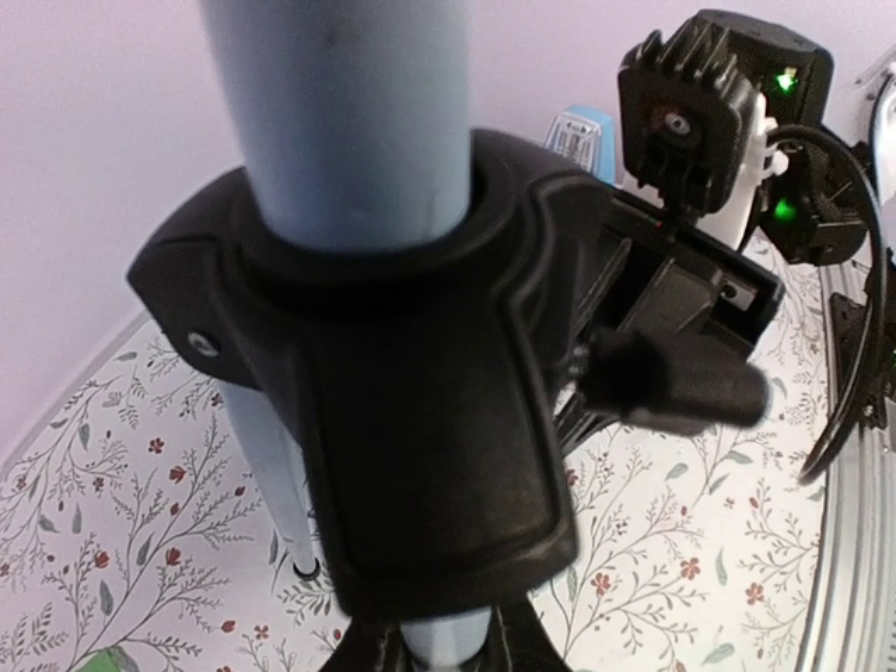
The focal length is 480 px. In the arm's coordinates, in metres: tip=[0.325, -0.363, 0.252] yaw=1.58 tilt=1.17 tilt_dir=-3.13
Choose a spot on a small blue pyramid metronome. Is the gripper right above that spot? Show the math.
Small blue pyramid metronome: at (584, 140)
Going straight down, the gripper lands at: (450, 645)
Gap right in the image ≈ 0.108 m
Gap up in the image ≈ 0.312 m
Image right, in the arm's axes = (cos(yaw), sin(yaw)) = (cos(1.58), sin(1.58)) = (-0.009, 1.000)
Image up, in the arm's axes = (-sin(yaw), cos(yaw)) = (-1.000, -0.009)
Move = gap right × image right + gap up × image up = 0.108 × (-0.009, 1.000) + 0.312 × (-1.000, -0.009) = (-0.313, 0.105) m
New position = tip + move = (0.325, -0.363) + (-0.313, 0.105) = (0.012, -0.258) m
Length of the move = √((-0.313)² + 0.105²) = 0.330 m
Lined up (within 0.02 m)? 0.330 ≥ 0.02, so no
